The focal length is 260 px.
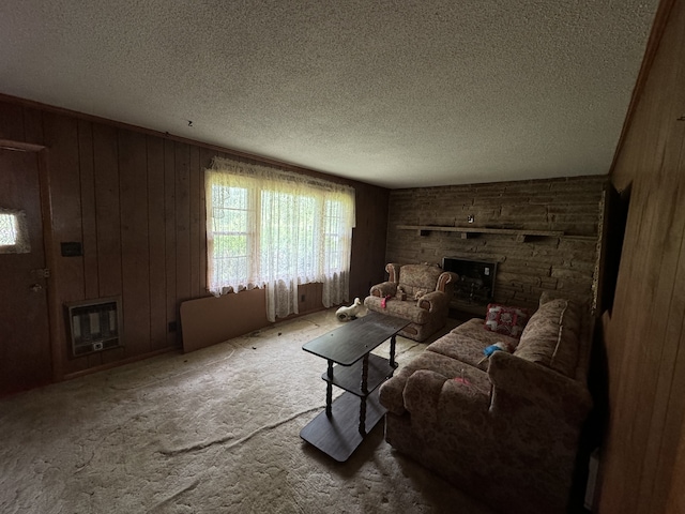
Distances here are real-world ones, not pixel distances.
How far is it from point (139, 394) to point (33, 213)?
1685 millimetres

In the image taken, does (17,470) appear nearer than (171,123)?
Yes

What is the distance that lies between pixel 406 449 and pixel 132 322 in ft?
8.99

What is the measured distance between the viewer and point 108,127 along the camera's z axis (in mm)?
2338

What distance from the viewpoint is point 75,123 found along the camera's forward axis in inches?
86.4

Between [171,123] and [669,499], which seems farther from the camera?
[171,123]

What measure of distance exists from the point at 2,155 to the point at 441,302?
455 centimetres

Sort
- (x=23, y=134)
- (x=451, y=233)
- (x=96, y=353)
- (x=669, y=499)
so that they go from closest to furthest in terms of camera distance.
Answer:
1. (x=669, y=499)
2. (x=23, y=134)
3. (x=96, y=353)
4. (x=451, y=233)

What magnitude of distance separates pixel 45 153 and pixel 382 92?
2666mm

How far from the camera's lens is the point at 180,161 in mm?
2766

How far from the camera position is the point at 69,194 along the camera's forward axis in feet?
7.24

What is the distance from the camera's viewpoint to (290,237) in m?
3.71

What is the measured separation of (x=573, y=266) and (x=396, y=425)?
11.8ft

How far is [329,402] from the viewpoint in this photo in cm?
200

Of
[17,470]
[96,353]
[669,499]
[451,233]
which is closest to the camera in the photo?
[669,499]

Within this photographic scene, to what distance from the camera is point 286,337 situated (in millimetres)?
3393

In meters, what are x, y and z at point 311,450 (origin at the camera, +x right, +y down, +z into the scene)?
(-0.20, 1.27, 1.72)

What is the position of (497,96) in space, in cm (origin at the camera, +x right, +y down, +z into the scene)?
(94, -98, 160)

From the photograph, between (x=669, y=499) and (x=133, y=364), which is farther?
(x=133, y=364)

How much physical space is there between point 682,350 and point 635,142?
5.38 ft

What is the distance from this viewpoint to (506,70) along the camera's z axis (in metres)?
1.33

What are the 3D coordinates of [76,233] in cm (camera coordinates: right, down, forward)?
(-230, -20, 227)

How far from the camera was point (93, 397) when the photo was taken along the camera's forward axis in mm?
2111
